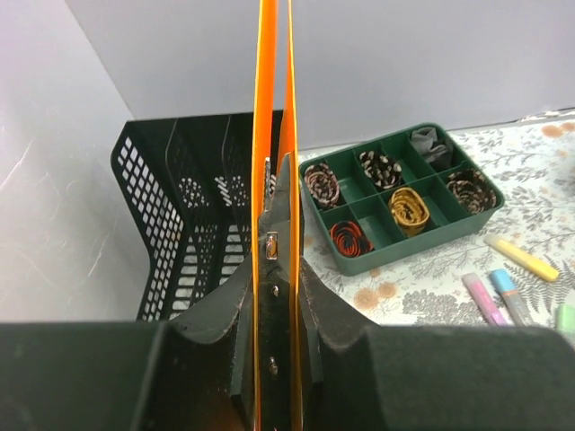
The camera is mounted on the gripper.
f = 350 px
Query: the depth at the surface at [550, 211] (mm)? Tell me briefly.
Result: The depth of the surface at [550, 211] is 653 millimeters.
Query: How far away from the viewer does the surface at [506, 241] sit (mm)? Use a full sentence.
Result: The camera is separated from the surface at [506, 241] by 618 millimeters.
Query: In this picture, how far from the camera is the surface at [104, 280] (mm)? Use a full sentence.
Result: The camera sees the surface at [104, 280] at a depth of 572 millimeters.
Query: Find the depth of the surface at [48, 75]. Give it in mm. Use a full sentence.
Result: The distance between the lens and the surface at [48, 75] is 490 millimeters.
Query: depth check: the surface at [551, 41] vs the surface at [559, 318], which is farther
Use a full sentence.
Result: Comparing the surface at [559, 318] and the surface at [551, 41], the more distant object is the surface at [551, 41].
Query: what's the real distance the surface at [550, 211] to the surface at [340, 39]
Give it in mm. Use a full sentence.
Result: In the real scene, the surface at [550, 211] and the surface at [340, 39] are separated by 504 millimeters, point to point.
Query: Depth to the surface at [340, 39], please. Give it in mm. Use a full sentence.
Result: The surface at [340, 39] lies at roughly 639 millimeters from the camera.
